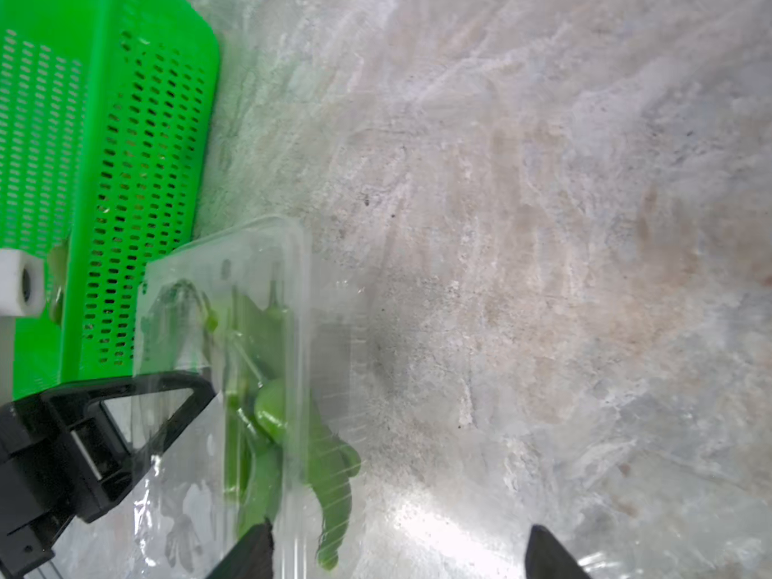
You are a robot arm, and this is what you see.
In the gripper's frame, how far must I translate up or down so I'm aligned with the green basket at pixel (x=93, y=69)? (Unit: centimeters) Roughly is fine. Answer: Up by 12 cm
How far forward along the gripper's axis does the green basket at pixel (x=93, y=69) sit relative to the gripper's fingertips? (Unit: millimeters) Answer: About 213 mm
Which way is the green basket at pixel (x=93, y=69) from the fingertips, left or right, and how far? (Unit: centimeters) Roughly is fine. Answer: Left by 20 cm
